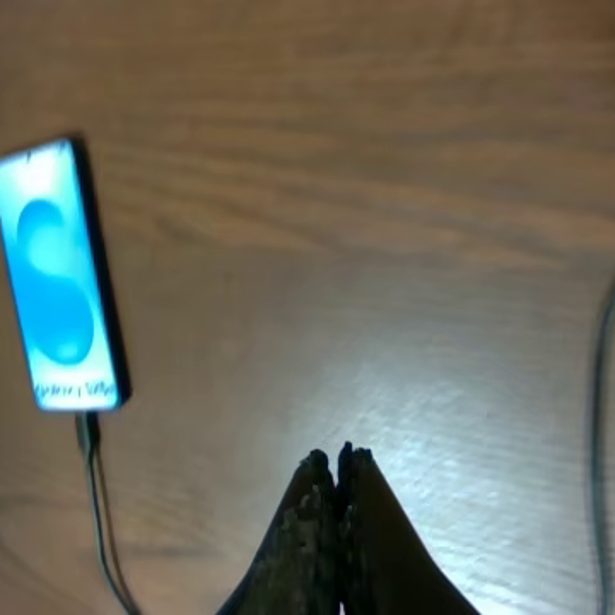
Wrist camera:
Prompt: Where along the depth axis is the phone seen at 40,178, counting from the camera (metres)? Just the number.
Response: 0.32

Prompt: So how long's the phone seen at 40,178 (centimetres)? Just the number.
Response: 16

